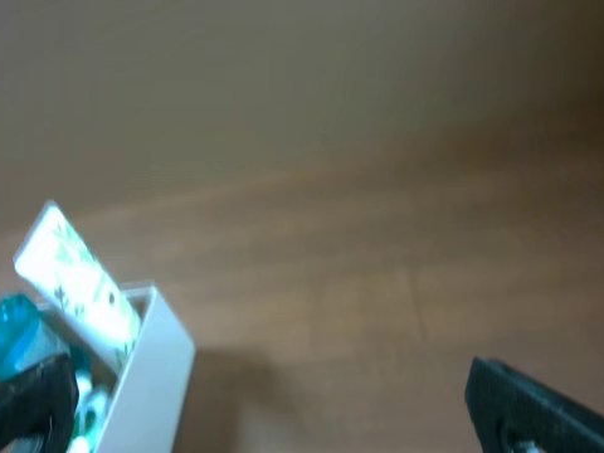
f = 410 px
* **the square white-walled cardboard container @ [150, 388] lateral displacement from the jaws (cm):** left 11.6
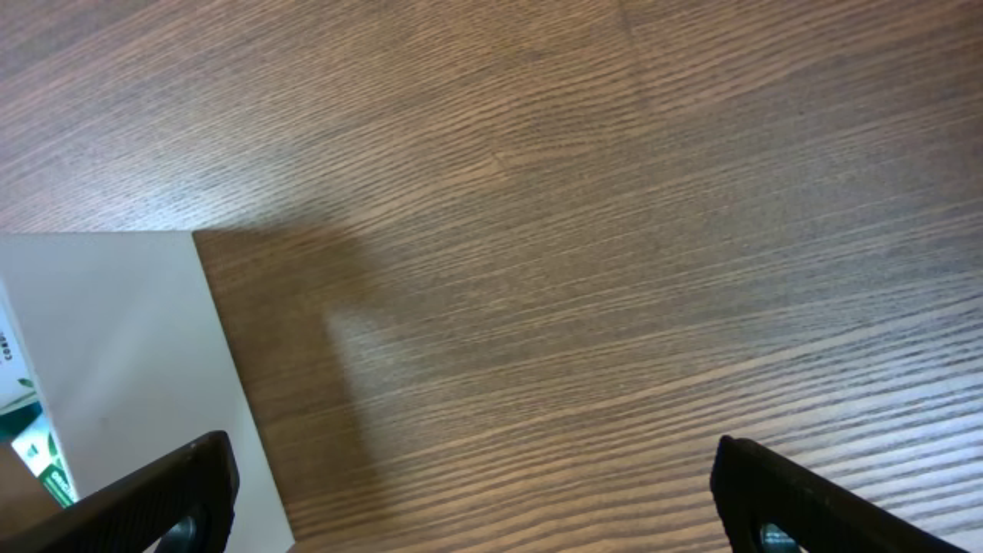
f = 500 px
* **the square white-walled cardboard container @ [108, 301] lateral displacement from the jaws (cm):** left 16.1
